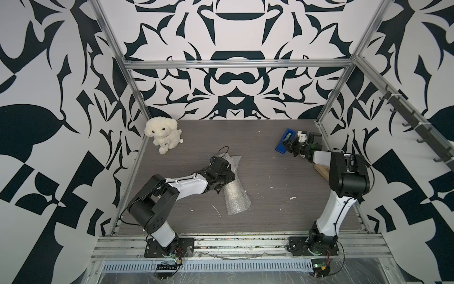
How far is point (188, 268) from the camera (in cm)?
71.5
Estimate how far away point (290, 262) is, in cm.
72.6
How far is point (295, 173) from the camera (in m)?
0.95
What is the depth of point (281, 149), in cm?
105.2
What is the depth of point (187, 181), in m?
0.58
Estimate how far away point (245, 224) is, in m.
0.82
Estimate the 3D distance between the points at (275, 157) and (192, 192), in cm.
60.3
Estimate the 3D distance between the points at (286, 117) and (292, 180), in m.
0.49
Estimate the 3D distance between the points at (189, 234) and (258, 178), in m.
0.42
